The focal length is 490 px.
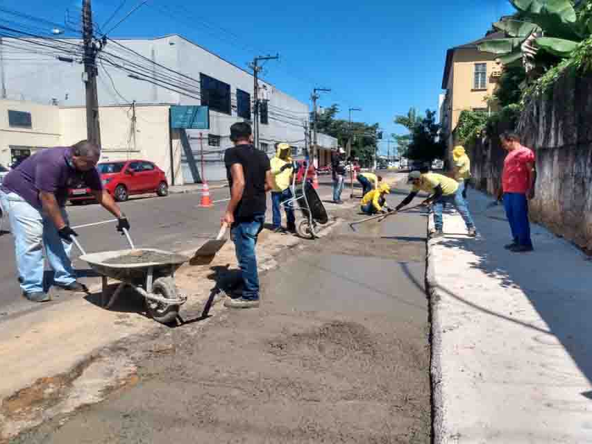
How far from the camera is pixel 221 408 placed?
289cm

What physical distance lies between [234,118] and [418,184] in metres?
28.8

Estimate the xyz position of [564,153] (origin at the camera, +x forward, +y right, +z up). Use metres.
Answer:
(7.69, 4.27, 1.09)

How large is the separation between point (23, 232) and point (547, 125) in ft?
27.9

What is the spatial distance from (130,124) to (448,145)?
2753 cm

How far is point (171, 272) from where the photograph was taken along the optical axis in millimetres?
4366

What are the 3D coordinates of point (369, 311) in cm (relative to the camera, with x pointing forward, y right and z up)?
(475, 72, -87)

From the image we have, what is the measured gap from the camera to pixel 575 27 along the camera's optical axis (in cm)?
857

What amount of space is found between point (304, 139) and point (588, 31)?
48843 mm

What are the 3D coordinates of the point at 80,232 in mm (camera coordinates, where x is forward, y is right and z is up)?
(9479, -4120, -206)

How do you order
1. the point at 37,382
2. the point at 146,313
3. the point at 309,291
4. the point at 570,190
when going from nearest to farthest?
1. the point at 37,382
2. the point at 146,313
3. the point at 309,291
4. the point at 570,190

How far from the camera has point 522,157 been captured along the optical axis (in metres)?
6.49

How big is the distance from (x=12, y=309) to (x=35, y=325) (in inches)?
27.4

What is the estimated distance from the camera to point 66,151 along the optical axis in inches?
183

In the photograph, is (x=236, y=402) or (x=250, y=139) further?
(x=250, y=139)

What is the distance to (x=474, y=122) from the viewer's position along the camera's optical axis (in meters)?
24.6

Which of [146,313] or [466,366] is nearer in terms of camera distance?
[466,366]

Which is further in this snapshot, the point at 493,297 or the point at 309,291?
the point at 309,291

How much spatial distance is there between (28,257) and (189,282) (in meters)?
1.68

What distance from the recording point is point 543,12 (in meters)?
9.05

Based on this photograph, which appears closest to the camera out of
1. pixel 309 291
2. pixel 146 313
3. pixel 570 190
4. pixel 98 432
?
pixel 98 432

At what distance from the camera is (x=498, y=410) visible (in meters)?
2.67

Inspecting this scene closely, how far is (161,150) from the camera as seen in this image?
94.7ft
